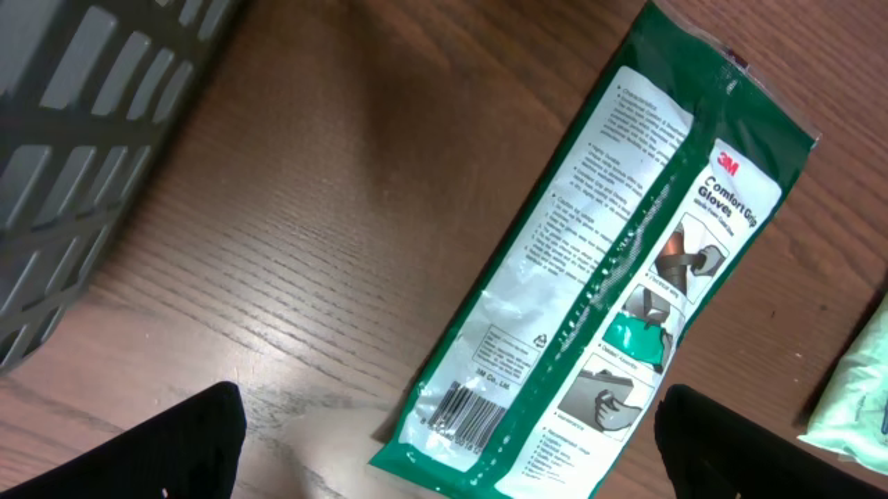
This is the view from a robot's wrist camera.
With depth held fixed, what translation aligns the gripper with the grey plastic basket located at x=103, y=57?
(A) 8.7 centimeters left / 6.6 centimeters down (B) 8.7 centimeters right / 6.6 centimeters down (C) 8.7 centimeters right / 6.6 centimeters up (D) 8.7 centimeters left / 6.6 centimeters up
(D)
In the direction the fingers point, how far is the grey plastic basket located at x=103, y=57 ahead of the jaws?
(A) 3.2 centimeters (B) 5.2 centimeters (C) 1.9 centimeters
(B)
